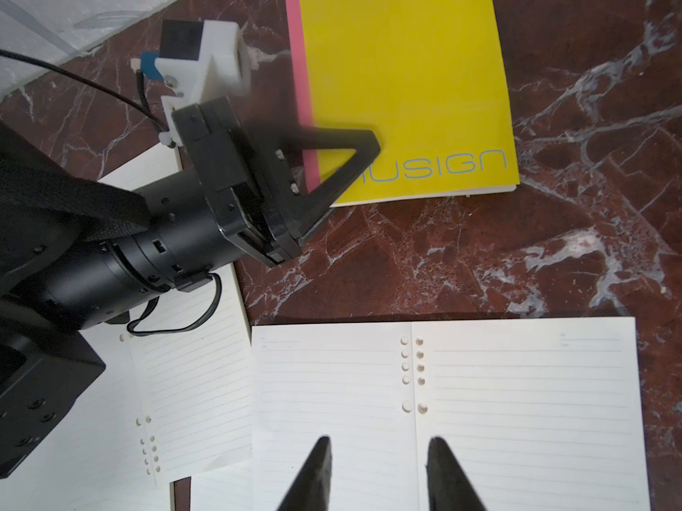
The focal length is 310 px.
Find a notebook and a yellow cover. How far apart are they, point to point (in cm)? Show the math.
Notebook: at (526, 391), depth ≈ 22.1 cm
Yellow cover: at (399, 65), depth ≈ 21.1 cm
Difference across the image ≈ 23.2 cm
Depth difference = 22.1 − 21.1 = 1.0 cm
Total distance = √(difference across the image² + depth difference²) = √(23.2² + 1.0²) = 23.2 cm
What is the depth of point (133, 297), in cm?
17.4
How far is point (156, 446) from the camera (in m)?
0.32
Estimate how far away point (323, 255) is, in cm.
28.0
